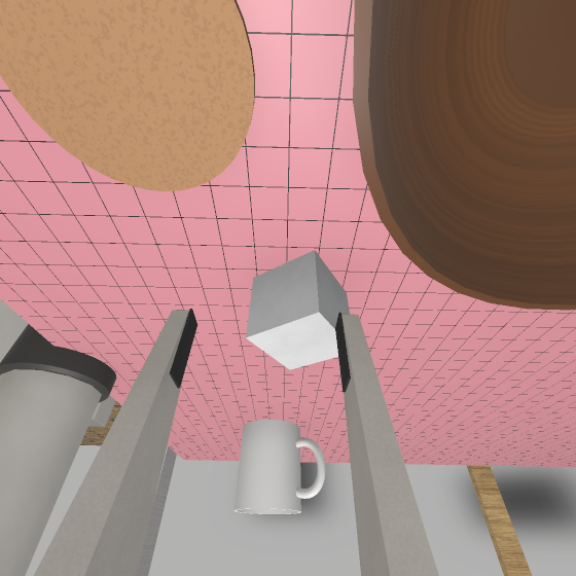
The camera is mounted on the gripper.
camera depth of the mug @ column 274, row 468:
348 millimetres
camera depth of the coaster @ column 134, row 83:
102 millimetres
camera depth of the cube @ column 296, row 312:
143 millimetres
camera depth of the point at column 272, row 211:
145 millimetres
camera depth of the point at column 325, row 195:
138 millimetres
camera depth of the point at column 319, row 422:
390 millimetres
